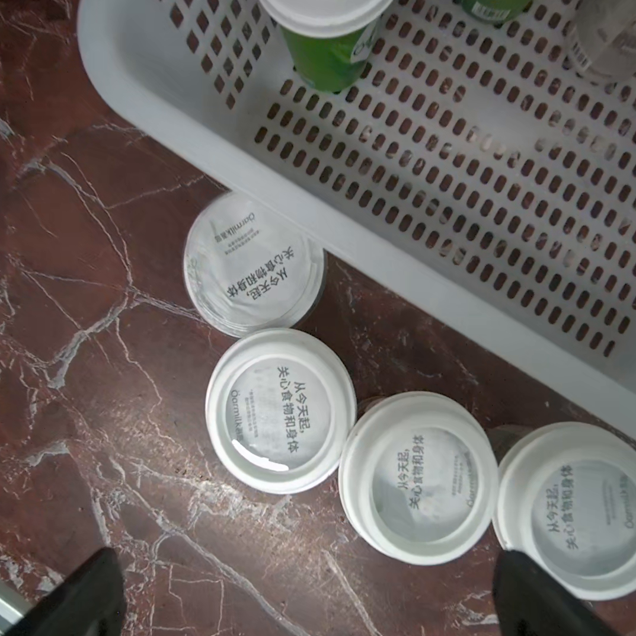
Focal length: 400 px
How much does the wrist need to advance for the fingertips to be even with the loose cups @ <279, 411> (mm)? Roughly is fine.
Answer:
Around 95 millimeters
Say whether the arm needs to shift left or right to align with the loose cups @ <279, 411>.
Answer:
Left
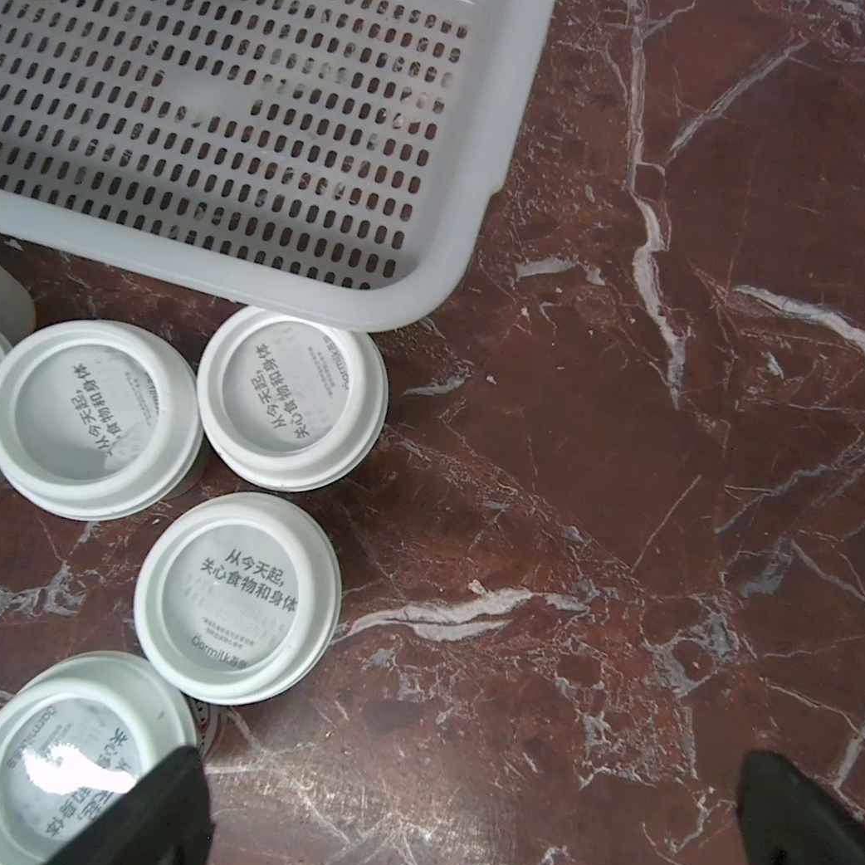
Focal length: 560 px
How much does the wrist need to advance for the fingertips to be even with the yogurt lid @ <75, 768> (mm)? Roughly is fine.
Answer:
Around 69 millimeters
Say whether the arm needs to shift left or right to align with the yogurt lid @ <75, 768>.
Answer:
Left
